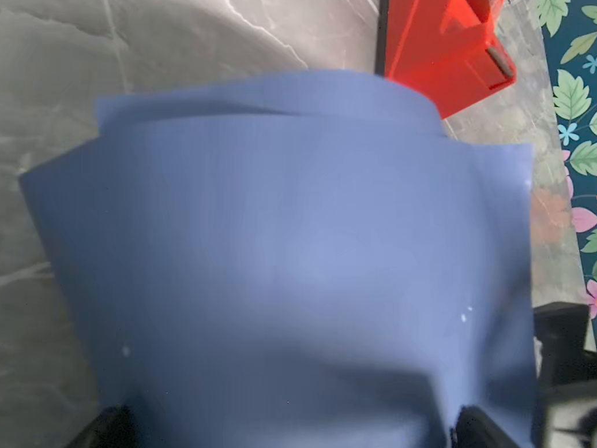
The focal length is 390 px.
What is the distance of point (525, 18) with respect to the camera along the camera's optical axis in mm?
538

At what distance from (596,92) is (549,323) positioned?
0.59m

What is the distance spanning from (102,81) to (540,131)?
545 millimetres

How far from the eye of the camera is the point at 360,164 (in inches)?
3.59

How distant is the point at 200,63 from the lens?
159mm

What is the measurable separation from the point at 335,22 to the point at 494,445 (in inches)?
8.42

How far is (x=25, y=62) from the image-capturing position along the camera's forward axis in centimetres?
11.7

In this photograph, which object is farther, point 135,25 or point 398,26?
point 398,26

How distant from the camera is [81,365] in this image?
11.8cm

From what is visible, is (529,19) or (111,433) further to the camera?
(529,19)

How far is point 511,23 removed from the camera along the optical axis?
0.48 metres

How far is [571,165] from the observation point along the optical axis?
62.0cm

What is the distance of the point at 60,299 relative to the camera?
11.6 cm

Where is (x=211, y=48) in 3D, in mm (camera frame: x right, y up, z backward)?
(-38, 71, -164)

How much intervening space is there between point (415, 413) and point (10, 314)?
4.39 inches

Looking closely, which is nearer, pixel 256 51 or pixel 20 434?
pixel 20 434

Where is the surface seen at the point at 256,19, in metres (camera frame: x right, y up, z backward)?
(-0.021, 0.093, -0.184)

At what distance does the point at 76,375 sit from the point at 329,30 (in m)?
0.20

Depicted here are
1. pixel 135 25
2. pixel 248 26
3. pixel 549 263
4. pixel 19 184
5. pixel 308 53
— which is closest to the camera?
pixel 19 184

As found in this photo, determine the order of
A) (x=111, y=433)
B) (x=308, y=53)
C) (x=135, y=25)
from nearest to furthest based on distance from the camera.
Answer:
1. (x=111, y=433)
2. (x=135, y=25)
3. (x=308, y=53)

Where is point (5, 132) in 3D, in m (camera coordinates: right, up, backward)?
(-0.086, 0.025, -0.112)

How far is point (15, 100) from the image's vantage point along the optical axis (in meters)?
0.11
